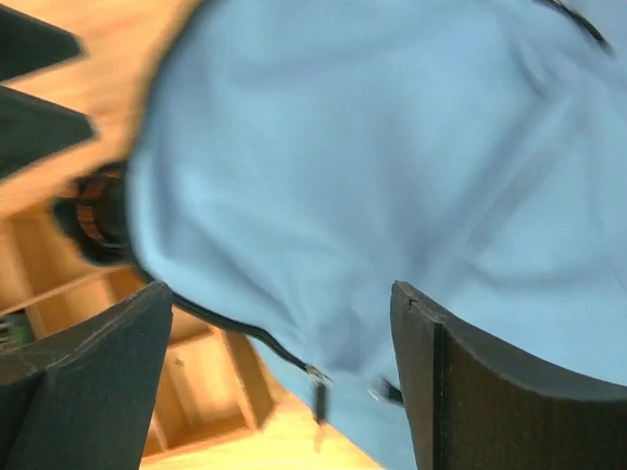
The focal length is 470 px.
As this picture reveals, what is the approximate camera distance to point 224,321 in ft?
1.075

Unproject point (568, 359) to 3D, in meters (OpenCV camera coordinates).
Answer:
(0.159, 0.078, 0.295)

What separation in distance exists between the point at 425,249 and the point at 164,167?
168mm

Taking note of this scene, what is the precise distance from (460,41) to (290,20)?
0.369 ft

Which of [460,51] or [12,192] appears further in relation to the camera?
[12,192]

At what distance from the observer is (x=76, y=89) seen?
445 millimetres

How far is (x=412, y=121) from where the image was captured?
0.303 meters

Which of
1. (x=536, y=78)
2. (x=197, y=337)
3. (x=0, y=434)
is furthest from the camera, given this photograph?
(x=197, y=337)

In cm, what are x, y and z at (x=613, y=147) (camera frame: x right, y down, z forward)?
(17.2, -5.1, 27.1)

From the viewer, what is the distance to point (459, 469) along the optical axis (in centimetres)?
8.6

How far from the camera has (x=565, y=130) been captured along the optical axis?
0.951 feet

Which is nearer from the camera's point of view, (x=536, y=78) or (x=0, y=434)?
(x=0, y=434)

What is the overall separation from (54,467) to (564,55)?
0.331m

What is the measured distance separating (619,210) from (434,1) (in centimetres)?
16.9

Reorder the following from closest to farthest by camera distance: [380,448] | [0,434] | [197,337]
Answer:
[0,434], [380,448], [197,337]

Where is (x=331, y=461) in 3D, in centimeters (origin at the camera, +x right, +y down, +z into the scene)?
(1.6, 20.4, 42.0)

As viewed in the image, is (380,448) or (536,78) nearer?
(536,78)

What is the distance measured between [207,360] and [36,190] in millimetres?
247

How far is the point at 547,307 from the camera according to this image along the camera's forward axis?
29.2 cm

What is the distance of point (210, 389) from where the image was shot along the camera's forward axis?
1.410ft

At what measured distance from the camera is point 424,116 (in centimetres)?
30.4

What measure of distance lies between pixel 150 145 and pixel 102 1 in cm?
25.1

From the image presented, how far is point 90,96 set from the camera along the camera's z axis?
443 millimetres
